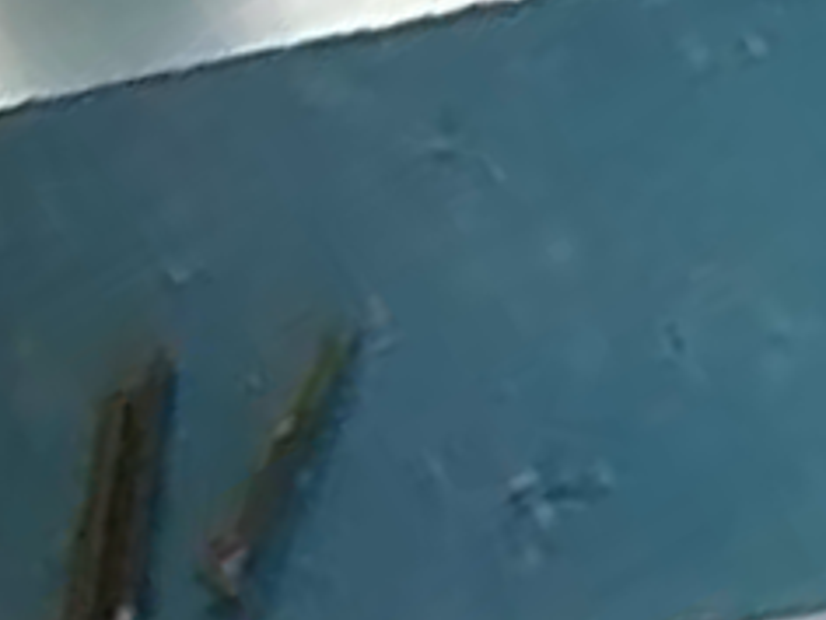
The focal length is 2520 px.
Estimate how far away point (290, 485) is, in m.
0.321
